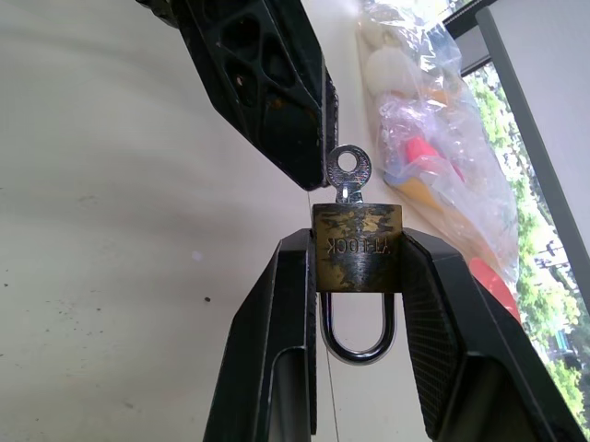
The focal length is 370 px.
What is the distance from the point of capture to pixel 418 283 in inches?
3.02

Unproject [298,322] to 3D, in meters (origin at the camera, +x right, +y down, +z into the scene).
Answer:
(0.001, 0.018, 0.063)

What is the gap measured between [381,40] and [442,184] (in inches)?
8.59

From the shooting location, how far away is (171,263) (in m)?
0.188

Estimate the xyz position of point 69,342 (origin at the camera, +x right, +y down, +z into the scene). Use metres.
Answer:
(-0.088, 0.049, 0.144)

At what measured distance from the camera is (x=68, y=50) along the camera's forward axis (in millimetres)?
196

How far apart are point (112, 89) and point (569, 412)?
0.233m

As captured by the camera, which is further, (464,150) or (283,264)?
(464,150)

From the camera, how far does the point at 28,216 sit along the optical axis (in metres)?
0.151

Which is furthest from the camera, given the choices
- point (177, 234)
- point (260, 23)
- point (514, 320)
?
point (177, 234)

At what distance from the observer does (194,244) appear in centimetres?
20.3

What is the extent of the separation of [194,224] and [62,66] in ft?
0.353

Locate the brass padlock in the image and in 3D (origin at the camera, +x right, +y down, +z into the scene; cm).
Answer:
[359, 247], at (1.8, 0.7, 9.4)

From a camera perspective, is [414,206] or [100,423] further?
[414,206]

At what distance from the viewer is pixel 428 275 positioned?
7.0cm

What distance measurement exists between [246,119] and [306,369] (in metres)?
0.064

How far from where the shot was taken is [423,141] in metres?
0.422

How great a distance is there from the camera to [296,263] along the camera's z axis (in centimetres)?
7.8
